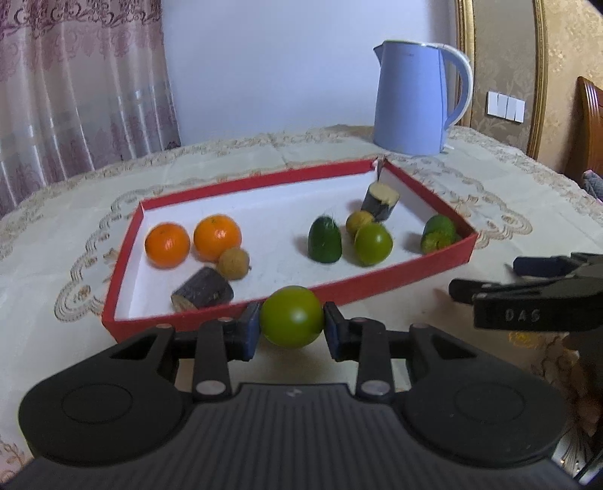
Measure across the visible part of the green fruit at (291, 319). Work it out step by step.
True span ≈ 3.2 cm
Endpoints: (288, 286), (295, 348)
Span in the image = √((295 - 288)² + (348 - 286)²) = 62 px
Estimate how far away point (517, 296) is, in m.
0.113
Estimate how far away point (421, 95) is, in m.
0.433
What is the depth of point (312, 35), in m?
0.881
